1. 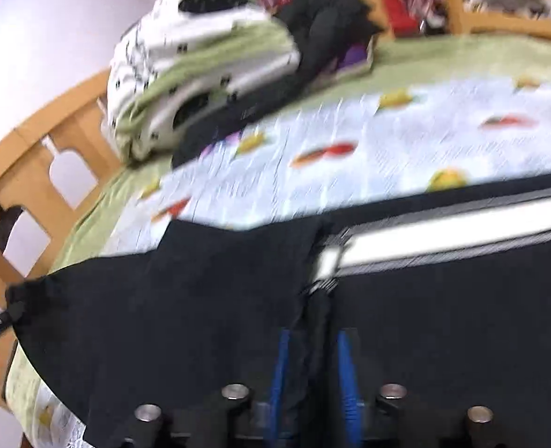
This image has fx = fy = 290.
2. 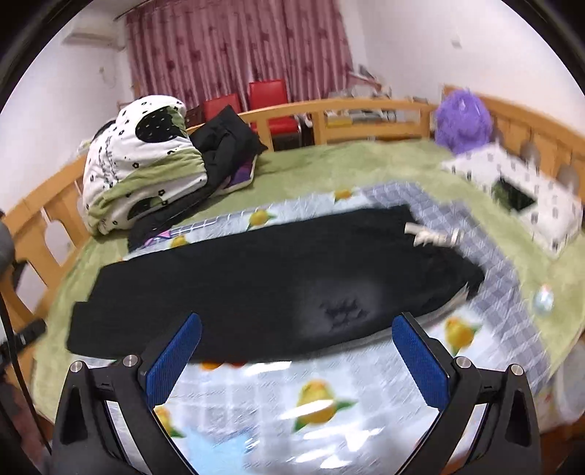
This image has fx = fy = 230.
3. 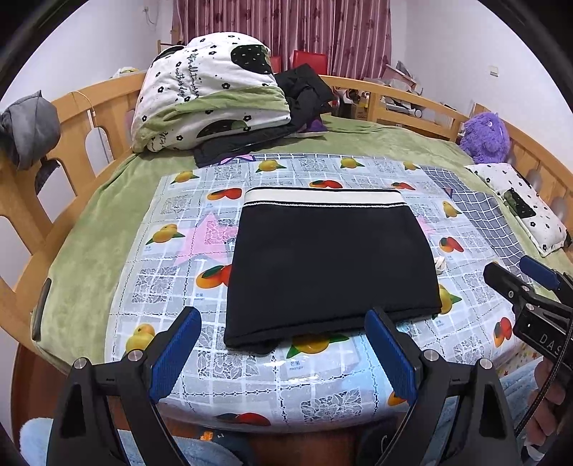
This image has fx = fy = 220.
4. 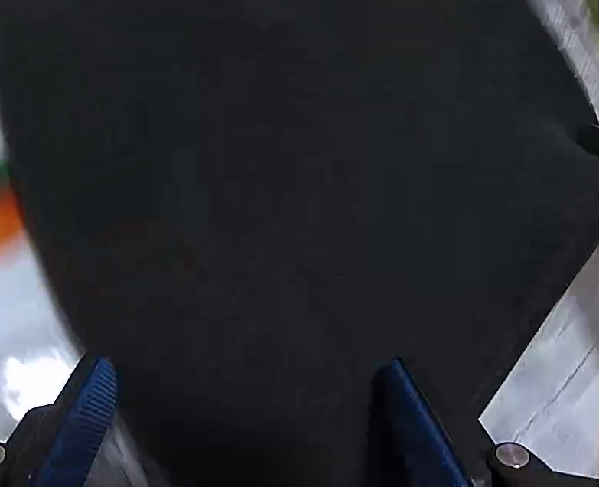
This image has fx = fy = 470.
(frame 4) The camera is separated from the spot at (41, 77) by 6 inches.
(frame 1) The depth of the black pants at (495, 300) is 5 inches.
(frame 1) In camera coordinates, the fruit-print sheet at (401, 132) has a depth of 13 inches.
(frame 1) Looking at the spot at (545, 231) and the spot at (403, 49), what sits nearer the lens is the spot at (545, 231).
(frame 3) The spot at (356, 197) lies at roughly 15 inches from the camera.
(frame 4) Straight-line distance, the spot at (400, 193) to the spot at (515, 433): 5 inches.
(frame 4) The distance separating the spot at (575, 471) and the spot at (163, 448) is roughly 9 inches.
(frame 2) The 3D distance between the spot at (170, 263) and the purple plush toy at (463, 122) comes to 52 inches.
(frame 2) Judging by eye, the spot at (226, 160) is 29 inches from the camera.
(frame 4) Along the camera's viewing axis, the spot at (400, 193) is 7 inches out.
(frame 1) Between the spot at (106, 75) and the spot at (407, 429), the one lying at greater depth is the spot at (106, 75).
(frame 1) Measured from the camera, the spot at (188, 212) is 16 inches away.
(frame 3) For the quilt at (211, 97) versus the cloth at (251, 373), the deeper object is the quilt.
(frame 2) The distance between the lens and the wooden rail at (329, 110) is 37 inches.
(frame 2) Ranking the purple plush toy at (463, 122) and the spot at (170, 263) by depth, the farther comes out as the purple plush toy at (463, 122).
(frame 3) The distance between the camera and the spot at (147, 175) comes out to 24 inches.
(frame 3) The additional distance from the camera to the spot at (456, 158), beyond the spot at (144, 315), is 23 inches.
